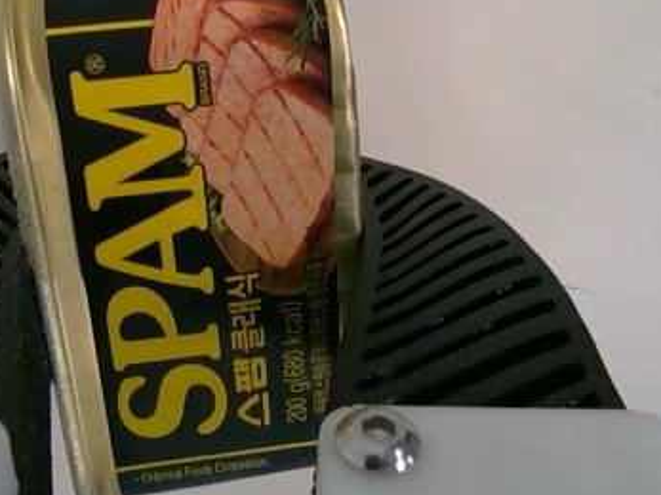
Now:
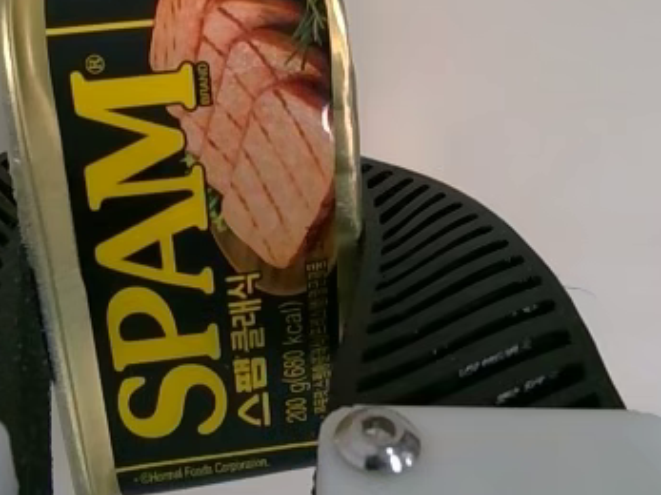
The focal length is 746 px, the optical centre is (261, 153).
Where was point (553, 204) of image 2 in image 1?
[553, 62]
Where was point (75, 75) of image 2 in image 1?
moved
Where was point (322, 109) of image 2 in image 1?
moved
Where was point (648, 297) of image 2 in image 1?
[599, 184]
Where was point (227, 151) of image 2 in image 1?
moved
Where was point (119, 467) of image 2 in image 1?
on the gripper
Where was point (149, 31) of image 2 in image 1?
moved
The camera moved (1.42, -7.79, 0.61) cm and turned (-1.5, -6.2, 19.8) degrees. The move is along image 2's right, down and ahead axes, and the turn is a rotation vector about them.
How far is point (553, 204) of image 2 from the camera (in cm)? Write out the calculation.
Same point in image 1: (553, 62)
Lens distortion: small
Corrected for the turn = (553, 62) rotated by (1.5, 6.2, -19.8) degrees = (596, -75)
Disparity in y = -75 − 204 = -279 px
Pixels from centre = -75 − 153 = -228 px
Depth = (focal length × move down − pixels from centre × move ahead) / disparity = (746 × (-7.79) − (-228) × 0.61) / (-279) = (-5811.34 − (-139.08)) / (-279) = -5672.26 / (-279) = 20.3 cm
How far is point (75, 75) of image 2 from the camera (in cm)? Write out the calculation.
Same point in image 1: it moved, so can't triangulate
Estimated depth ≈ 10.0 cm
